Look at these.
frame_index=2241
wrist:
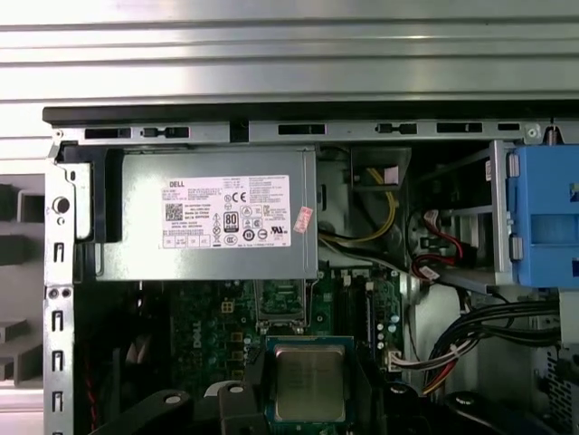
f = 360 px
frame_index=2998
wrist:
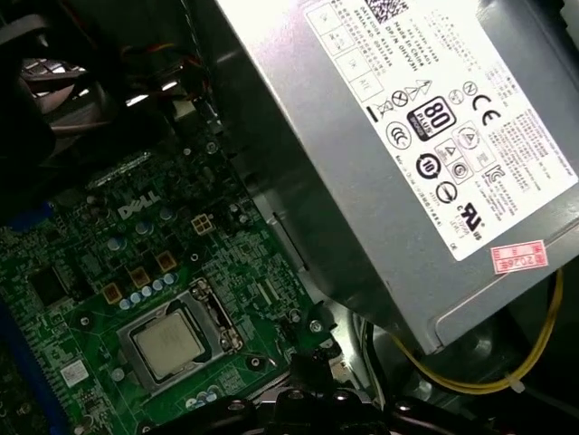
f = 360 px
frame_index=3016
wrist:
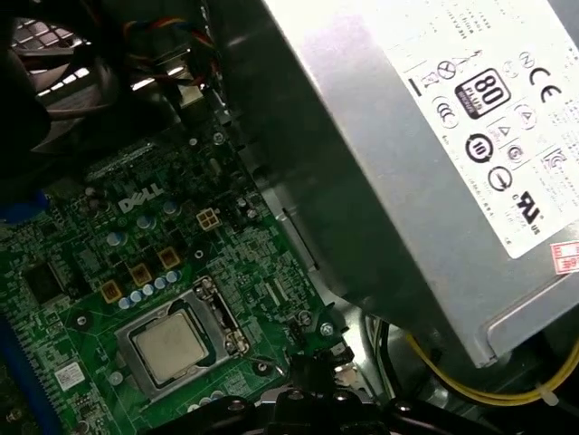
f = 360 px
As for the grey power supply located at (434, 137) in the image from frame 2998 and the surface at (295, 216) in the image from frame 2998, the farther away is the surface at (295, 216) in the image from frame 2998.
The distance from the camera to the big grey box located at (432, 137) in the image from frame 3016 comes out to 3 in.
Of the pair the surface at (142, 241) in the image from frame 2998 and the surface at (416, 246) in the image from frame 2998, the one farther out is the surface at (142, 241) in the image from frame 2998.
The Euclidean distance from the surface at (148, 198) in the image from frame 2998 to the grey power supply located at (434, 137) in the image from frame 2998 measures 7 in.
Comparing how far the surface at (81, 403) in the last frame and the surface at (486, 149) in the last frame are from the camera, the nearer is the surface at (486, 149) in the last frame.
